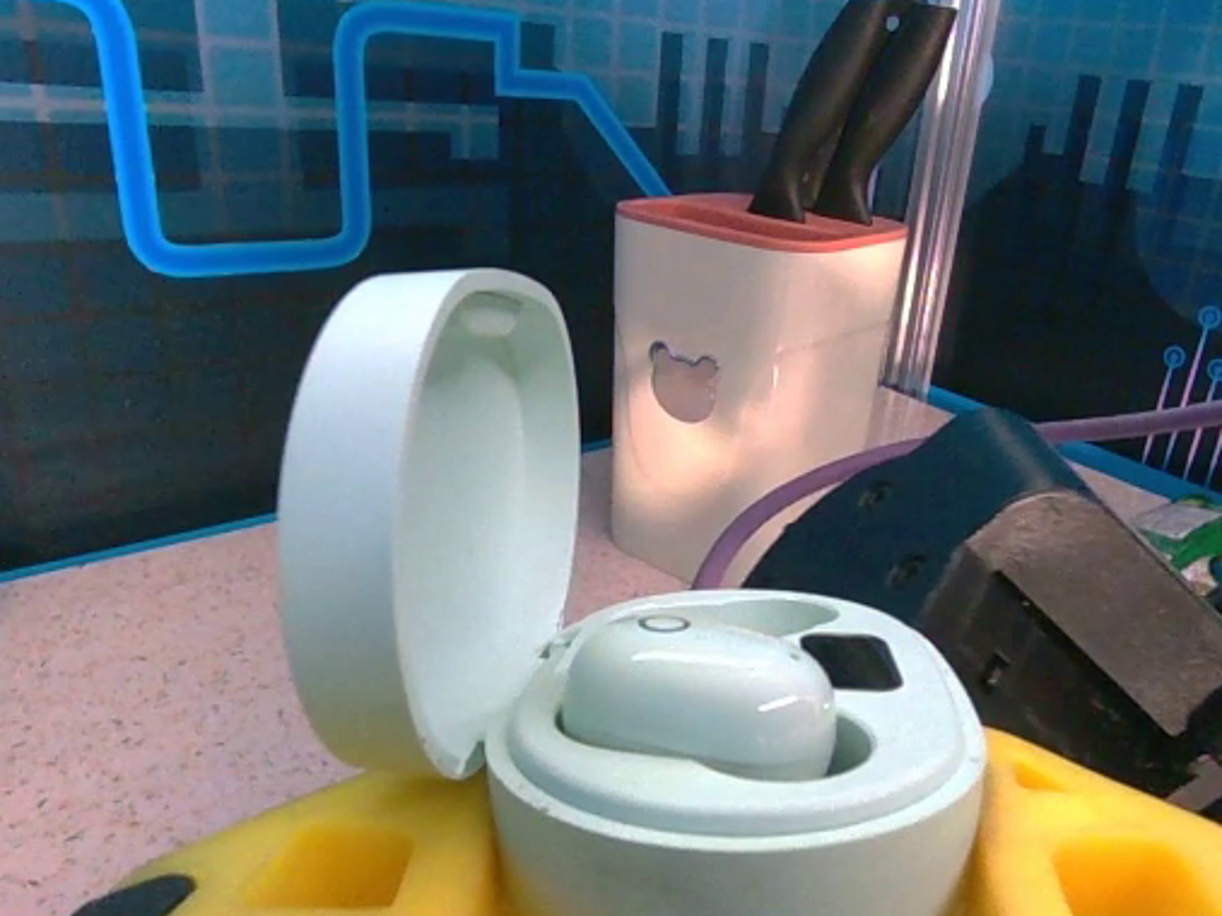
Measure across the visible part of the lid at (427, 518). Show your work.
True size: about 3.5 cm
Opposite edges: (414, 770), (440, 272)
Apparent size = sqrt((440 - 414)^2 + (770 - 272)^2) = 499 px
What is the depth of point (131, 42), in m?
0.468
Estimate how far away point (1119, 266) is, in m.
0.791
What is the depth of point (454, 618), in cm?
7.8
